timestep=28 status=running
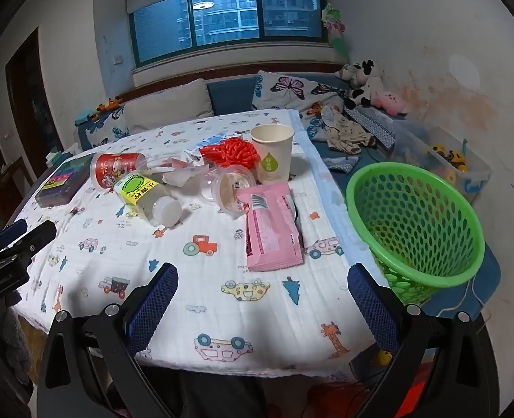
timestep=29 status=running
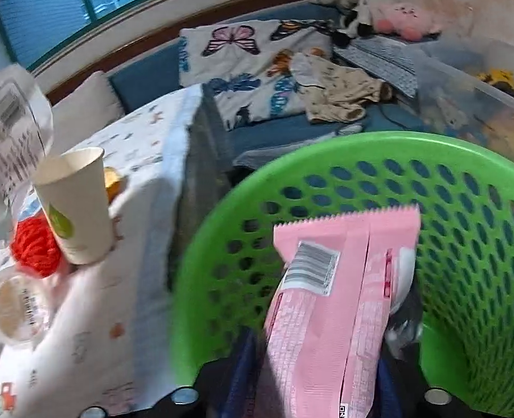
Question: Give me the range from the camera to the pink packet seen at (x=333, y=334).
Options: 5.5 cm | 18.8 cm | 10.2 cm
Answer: 10.2 cm

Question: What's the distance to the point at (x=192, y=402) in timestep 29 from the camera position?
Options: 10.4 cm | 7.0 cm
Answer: 7.0 cm

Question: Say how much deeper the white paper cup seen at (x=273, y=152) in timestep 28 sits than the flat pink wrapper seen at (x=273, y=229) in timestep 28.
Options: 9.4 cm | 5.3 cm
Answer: 5.3 cm

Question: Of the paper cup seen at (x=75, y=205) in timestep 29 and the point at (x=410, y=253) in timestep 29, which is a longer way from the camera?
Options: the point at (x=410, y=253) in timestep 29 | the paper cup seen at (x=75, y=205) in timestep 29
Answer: the paper cup seen at (x=75, y=205) in timestep 29

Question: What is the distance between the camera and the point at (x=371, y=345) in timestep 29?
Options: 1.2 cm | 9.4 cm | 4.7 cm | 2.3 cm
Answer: 9.4 cm

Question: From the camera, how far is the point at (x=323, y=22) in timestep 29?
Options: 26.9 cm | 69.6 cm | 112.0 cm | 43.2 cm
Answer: 112.0 cm

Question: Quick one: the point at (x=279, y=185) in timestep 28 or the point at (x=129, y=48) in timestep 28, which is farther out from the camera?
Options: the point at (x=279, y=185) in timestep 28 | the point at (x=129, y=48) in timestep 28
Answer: the point at (x=129, y=48) in timestep 28

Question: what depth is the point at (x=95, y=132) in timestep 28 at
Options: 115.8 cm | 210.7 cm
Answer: 115.8 cm

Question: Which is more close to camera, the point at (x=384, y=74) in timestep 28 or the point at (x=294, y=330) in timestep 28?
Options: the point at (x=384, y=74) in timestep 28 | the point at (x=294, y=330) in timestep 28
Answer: the point at (x=294, y=330) in timestep 28

